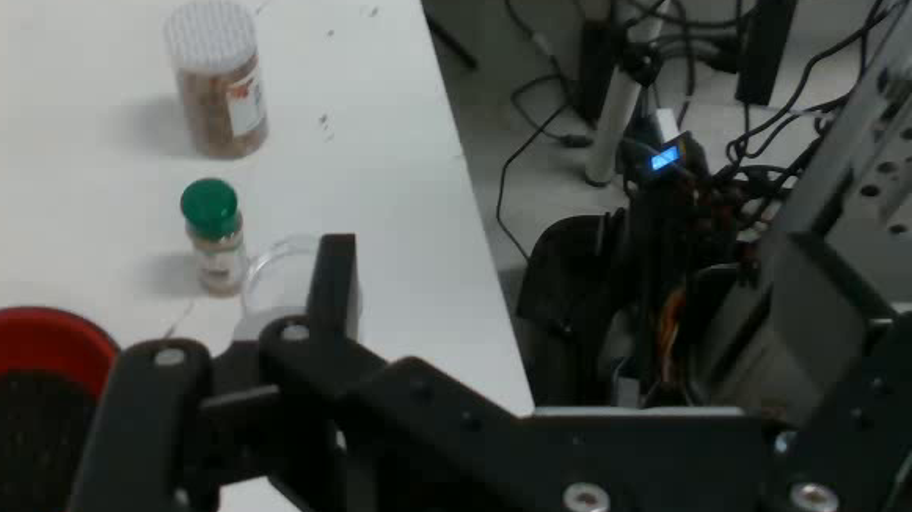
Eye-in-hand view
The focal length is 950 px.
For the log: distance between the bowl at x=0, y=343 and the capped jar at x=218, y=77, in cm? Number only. 22.6
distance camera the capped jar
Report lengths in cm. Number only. 67.9
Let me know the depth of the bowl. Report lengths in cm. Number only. 61.5
